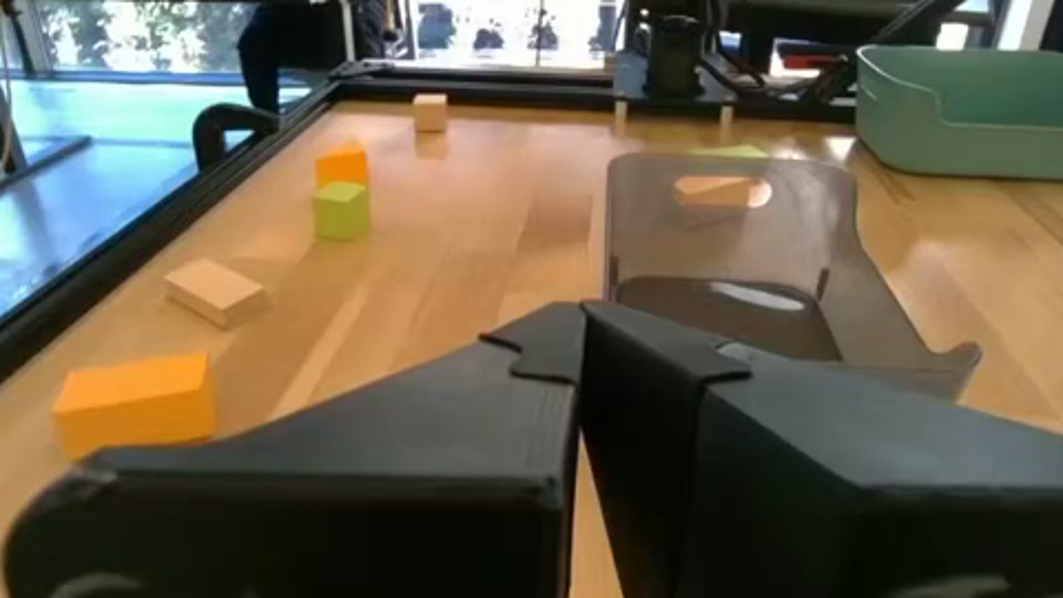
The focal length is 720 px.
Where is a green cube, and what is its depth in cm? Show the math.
Pixel: (342, 200)
Opposite edges: (342, 182), (342, 240)
Size in pixels = 240 - 182 = 58 px
Physical size ≈ 4.1 cm
Depth = focal length * physical size / size in pixels = 720 * 4.1 / 58 = 50.9 cm
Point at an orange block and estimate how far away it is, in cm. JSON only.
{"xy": [145, 401], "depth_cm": 31.9}
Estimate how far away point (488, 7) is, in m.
2.94
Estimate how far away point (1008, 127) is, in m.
0.56
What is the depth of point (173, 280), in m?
0.44
